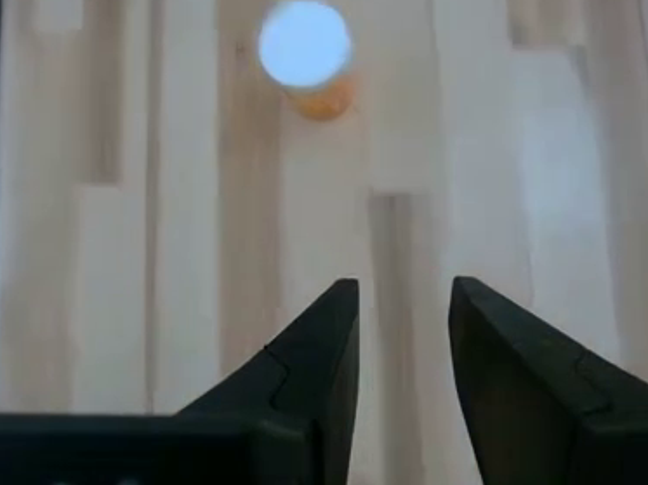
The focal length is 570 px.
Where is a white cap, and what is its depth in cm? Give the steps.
Location: (304, 46)
Endpoints: (259, 43), (351, 43)
Span in pixels = 351 - 259 = 92 px
Real span ~ 4.5 cm
Distance = focal length * real span / span in pixels = 570 * 4.5 / 92 = 27.9 cm
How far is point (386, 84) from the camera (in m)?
0.338
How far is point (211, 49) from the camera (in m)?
0.350
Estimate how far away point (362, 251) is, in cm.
32.5
